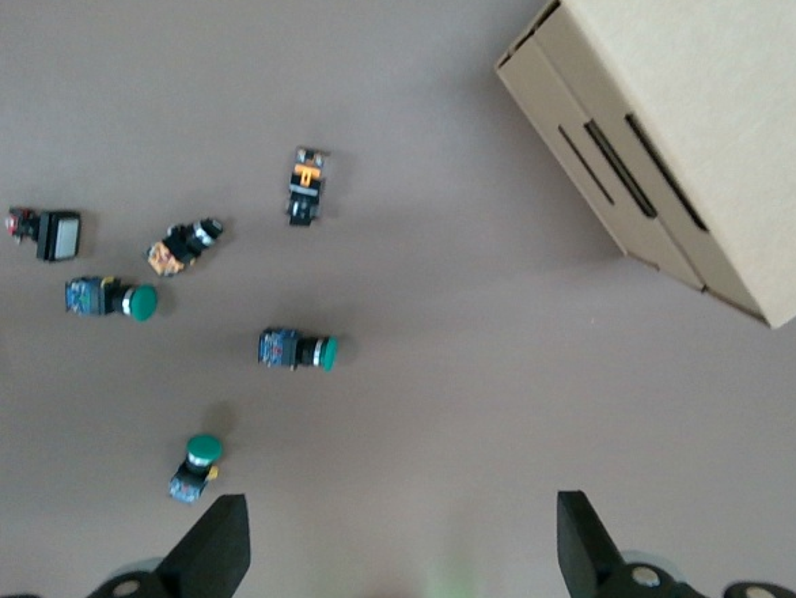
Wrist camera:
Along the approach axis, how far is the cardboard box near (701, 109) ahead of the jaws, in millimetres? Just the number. 146
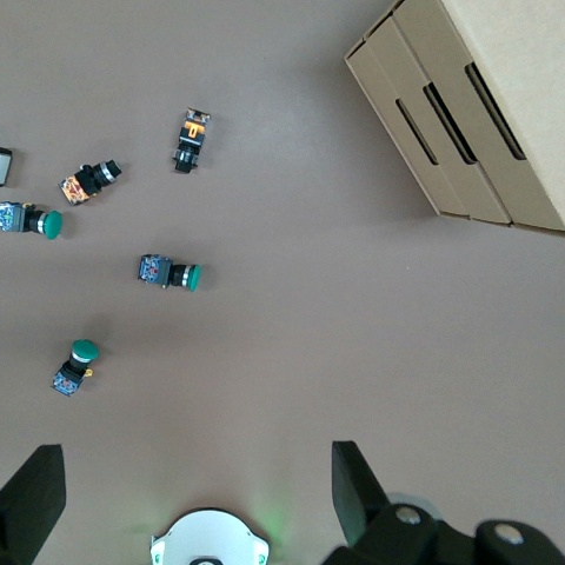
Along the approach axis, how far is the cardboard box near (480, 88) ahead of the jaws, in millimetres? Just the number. 214
